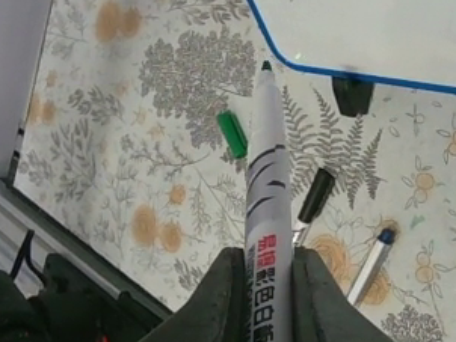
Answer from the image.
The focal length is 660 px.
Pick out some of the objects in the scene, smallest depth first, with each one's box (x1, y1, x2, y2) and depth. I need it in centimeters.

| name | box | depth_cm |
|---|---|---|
| black marker cap | [297, 169, 335, 223] | 47.6 |
| green marker cap | [217, 111, 248, 158] | 54.2 |

